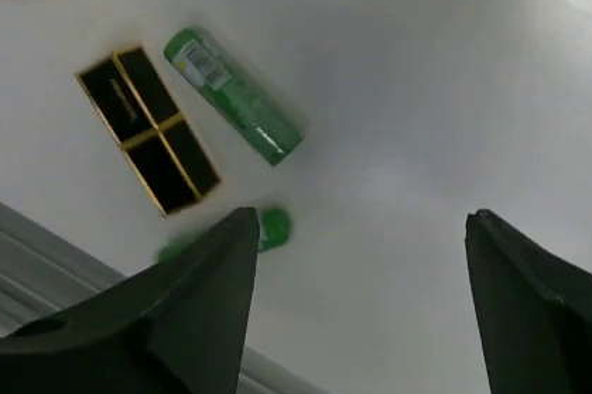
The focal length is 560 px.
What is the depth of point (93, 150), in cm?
27.1
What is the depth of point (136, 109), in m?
0.23
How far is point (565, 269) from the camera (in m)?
0.10
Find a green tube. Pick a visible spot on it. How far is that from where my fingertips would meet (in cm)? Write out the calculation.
Where the fingertips would meet: pixel (361, 217), depth ≈ 14.9 cm
Green tube: pixel (197, 55), depth ≈ 22.9 cm
Ahead = object depth - fingertip depth = 22.9 - 14.9 = 8.0 cm
Right of the fingertips ≈ -6.9 cm
Down from the fingertips ≈ -5.5 cm
Total distance = √(ahead² + right² + down²) = √(8.0² + (-6.9)² + (-5.5)²) = 11.9 cm
